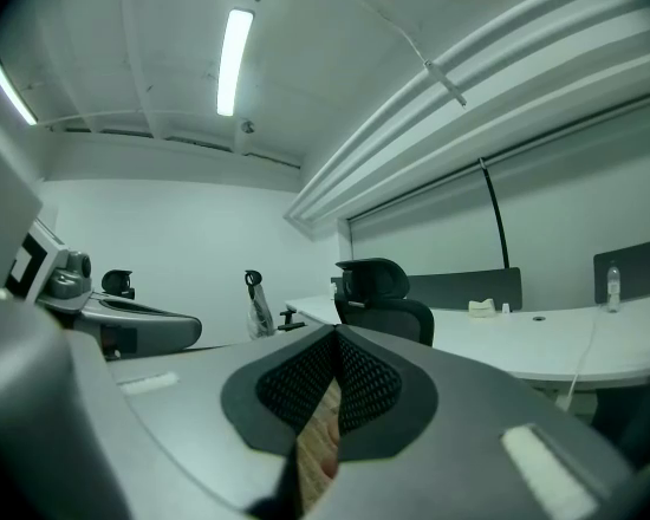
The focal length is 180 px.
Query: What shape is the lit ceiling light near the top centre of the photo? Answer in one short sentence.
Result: It is a long, narrow rectangle.
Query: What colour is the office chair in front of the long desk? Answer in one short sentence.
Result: The office chair is black.
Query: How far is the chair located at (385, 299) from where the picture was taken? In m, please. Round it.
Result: 0.6
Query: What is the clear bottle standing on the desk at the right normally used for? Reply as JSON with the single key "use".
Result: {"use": "holding water or another drink"}
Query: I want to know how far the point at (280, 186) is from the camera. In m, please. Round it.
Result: 2.8
